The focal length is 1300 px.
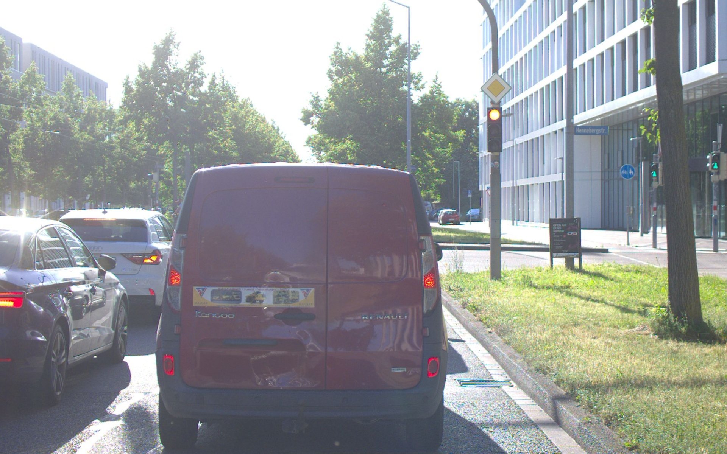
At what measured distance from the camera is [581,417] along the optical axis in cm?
880

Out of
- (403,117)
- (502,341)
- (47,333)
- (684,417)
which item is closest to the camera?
(684,417)

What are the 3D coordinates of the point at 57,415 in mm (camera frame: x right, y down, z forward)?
(-2215, 1398, 9462)

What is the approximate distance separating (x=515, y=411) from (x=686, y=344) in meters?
3.58

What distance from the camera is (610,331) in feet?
48.1

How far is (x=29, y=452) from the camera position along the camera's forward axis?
26.2ft

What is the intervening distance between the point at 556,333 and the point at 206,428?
6.49 m

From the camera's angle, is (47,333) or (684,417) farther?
(47,333)

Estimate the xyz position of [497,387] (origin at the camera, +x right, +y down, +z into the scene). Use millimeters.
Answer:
(1201, 1448, 11421)

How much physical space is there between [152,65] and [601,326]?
57.3 m

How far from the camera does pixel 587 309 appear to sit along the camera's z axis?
17.3m

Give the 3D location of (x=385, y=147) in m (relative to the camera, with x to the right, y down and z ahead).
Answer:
(1.24, -3.79, 65.86)

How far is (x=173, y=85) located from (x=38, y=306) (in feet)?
197

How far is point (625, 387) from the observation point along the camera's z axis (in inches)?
394

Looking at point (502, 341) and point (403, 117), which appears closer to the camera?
point (502, 341)

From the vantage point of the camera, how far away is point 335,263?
745 centimetres

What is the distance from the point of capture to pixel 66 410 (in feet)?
31.5

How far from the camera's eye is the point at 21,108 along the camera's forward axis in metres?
77.2

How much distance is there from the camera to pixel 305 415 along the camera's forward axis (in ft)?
24.4

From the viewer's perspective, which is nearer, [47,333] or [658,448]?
[658,448]

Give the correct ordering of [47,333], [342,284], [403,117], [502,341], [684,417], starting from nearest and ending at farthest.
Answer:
[342,284] < [684,417] < [47,333] < [502,341] < [403,117]

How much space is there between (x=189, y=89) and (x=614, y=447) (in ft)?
201

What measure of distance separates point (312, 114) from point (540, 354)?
5837cm
